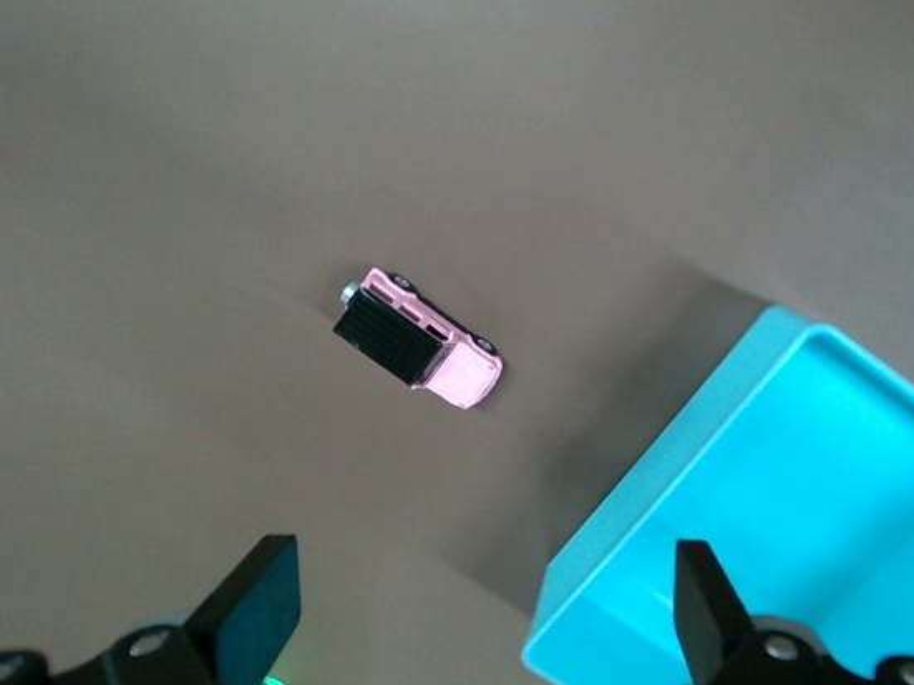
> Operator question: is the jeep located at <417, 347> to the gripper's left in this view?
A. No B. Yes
B.
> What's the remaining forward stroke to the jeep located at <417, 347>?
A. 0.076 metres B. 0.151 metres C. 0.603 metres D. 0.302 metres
D.
